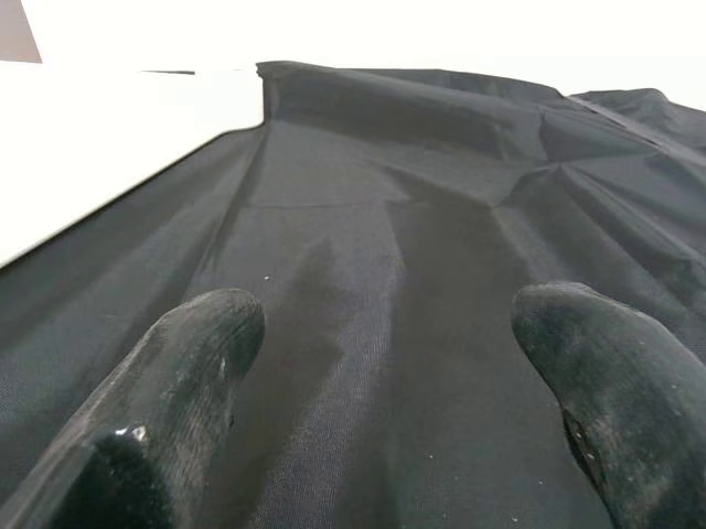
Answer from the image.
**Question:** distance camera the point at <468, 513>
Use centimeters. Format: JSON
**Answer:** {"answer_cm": 12.2}

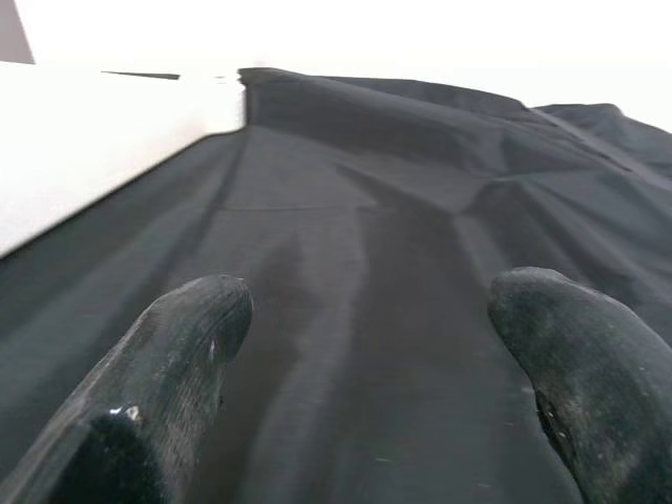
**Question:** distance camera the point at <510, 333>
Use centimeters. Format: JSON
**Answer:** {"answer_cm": 9.0}

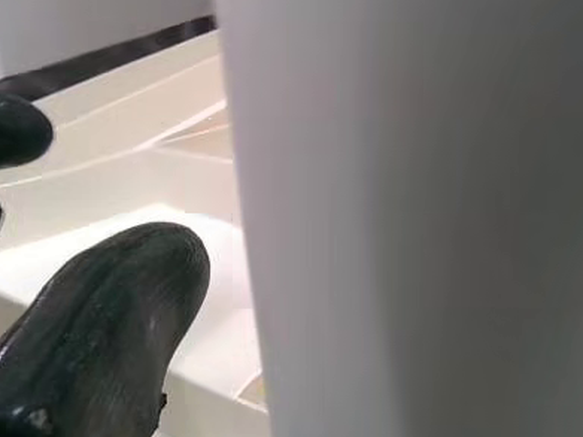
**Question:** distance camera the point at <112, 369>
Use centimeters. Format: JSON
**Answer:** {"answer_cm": 6.8}

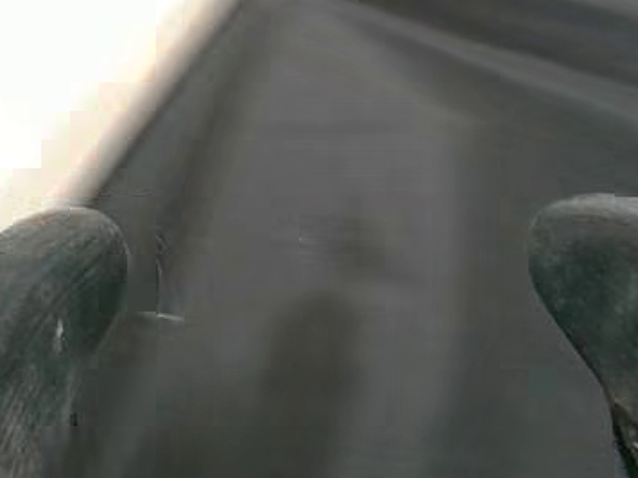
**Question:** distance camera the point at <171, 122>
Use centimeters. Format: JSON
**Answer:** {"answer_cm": 24.5}

